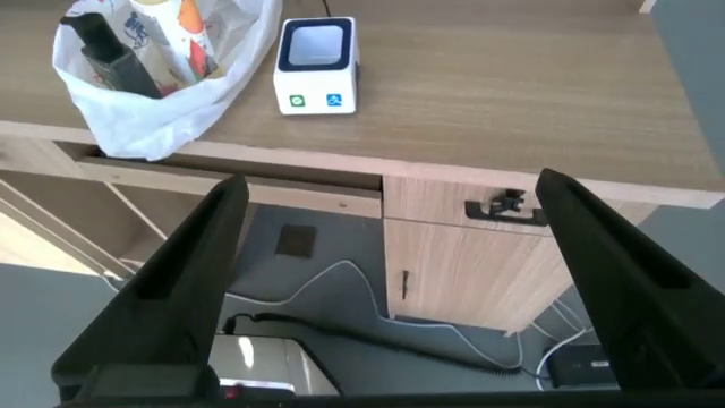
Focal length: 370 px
**Guess how far the surface at (x=502, y=282) is from the lens. Answer in a sentence.**
Looking through the camera, the surface at (x=502, y=282) is about 60.5 centimetres away.

**Guess how far the surface at (x=600, y=133) is from the lens. Answer in a sentence.**
Looking through the camera, the surface at (x=600, y=133) is about 43.5 centimetres away.

**Guess how far the surface at (x=321, y=22) is from the lens. Answer in a sentence.**
Looking through the camera, the surface at (x=321, y=22) is about 44.9 centimetres away.

**Guess how far the surface at (x=114, y=279) is from the lens. Answer in a sentence.**
Looking through the camera, the surface at (x=114, y=279) is about 110.4 centimetres away.

